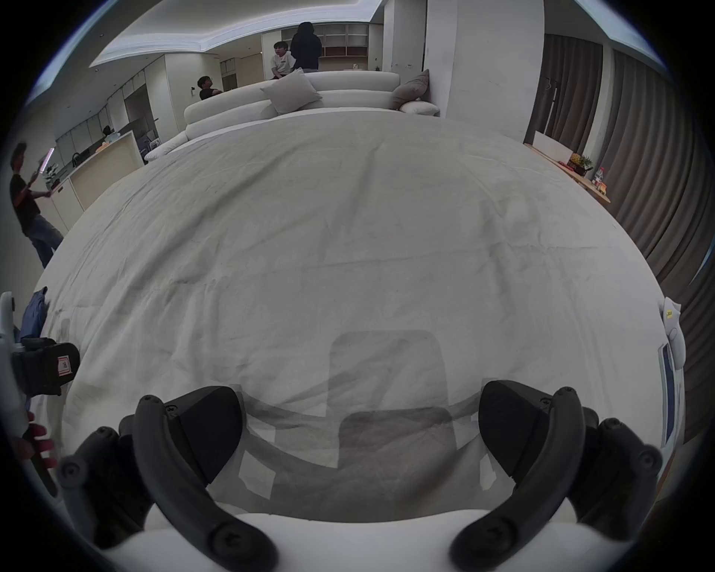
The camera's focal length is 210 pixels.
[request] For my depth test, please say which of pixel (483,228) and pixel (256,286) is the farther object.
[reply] Pixel (483,228).
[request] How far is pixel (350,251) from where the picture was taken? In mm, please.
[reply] 220 millimeters.
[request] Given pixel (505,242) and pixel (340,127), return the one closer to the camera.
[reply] Pixel (505,242).
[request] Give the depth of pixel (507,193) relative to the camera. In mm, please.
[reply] 271 millimeters.
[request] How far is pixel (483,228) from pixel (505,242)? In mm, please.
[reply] 34 millimeters.
